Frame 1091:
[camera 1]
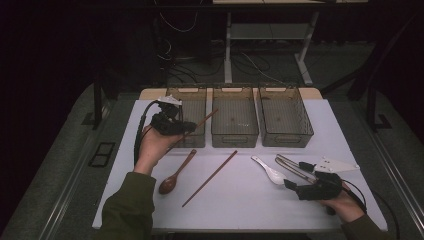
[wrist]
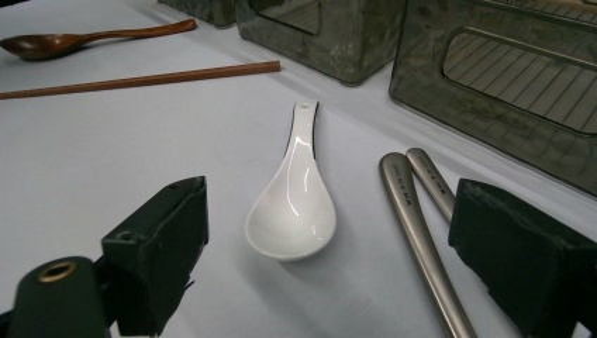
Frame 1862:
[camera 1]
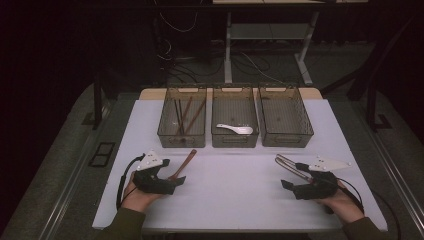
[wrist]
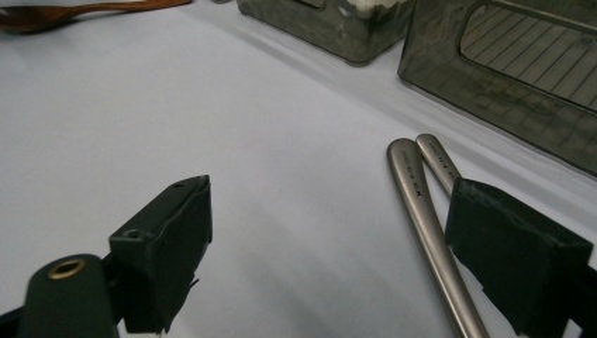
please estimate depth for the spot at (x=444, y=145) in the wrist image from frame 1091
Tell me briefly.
About 7.4 inches.
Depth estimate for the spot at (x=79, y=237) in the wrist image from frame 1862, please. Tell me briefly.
Maybe 5.8 inches.
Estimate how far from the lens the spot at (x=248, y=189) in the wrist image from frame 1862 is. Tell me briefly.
Maybe 6.3 inches.
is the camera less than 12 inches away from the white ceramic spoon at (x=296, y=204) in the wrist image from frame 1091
Yes
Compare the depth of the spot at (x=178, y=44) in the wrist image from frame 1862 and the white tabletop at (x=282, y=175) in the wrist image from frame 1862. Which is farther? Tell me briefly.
The farther one is the spot at (x=178, y=44) in the wrist image from frame 1862.
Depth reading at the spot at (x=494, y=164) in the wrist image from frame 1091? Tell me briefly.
I'd estimate 6.9 inches.
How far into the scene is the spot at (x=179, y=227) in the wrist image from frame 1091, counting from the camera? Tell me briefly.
2.9 inches.
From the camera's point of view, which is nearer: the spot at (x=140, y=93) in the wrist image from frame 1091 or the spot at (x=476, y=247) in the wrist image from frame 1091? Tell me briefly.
the spot at (x=476, y=247) in the wrist image from frame 1091
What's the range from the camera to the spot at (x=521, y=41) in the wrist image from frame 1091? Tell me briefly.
The camera is 5.6 inches from the spot at (x=521, y=41) in the wrist image from frame 1091.
